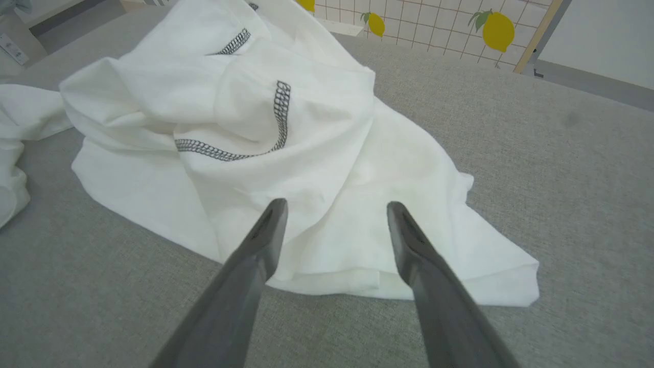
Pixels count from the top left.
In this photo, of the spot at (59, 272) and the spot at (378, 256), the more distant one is the spot at (59, 272).
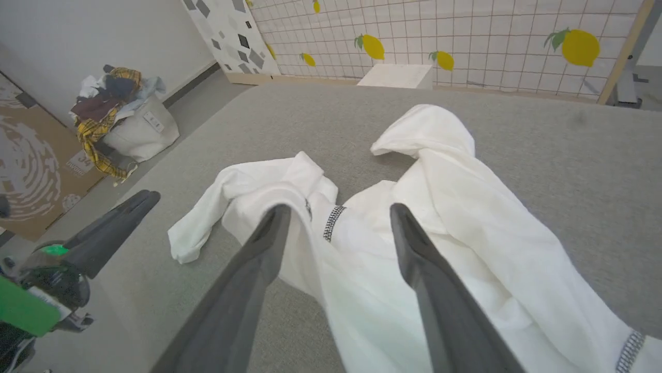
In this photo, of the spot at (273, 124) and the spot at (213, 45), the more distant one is the spot at (213, 45).
